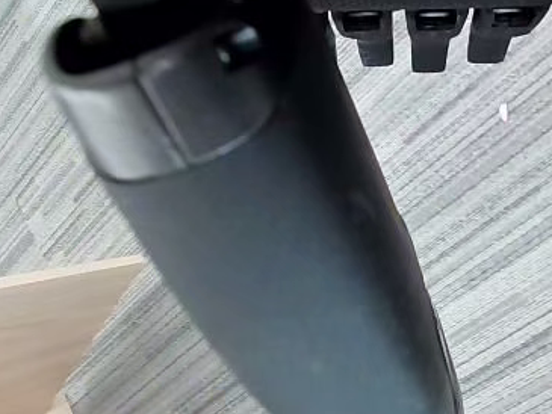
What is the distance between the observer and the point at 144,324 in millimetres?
929

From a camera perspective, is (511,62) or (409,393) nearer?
(409,393)

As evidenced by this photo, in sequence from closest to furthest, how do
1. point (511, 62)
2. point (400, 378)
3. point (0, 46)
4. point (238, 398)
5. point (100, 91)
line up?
point (100, 91) < point (400, 378) < point (511, 62) < point (238, 398) < point (0, 46)

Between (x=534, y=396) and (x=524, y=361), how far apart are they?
4.4 cm

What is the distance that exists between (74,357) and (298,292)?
0.984 meters

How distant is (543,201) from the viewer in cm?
51.9

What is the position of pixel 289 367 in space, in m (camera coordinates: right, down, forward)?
(0.002, 0.022, 0.065)

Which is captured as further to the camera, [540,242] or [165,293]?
[165,293]

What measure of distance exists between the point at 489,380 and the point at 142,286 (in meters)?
0.625

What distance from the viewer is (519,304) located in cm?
54.9

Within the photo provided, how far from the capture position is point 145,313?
924mm

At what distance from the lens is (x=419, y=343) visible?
6.7cm

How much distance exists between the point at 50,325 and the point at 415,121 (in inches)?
25.35

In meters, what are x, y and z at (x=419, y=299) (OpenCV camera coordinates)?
(0.021, 0.014, 0.066)

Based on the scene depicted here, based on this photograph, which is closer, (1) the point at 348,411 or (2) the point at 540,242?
(1) the point at 348,411

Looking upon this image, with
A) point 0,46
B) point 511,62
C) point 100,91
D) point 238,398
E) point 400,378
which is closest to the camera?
point 100,91

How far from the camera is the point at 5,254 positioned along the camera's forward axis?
3.815 feet

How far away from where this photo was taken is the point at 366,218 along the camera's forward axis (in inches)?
2.22

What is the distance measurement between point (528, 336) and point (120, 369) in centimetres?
75.0

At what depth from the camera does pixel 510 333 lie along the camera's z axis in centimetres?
55.8

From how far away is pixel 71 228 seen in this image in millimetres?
1028

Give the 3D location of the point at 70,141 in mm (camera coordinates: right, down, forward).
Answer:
(-406, -138, 1018)

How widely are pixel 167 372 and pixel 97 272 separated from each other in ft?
0.803
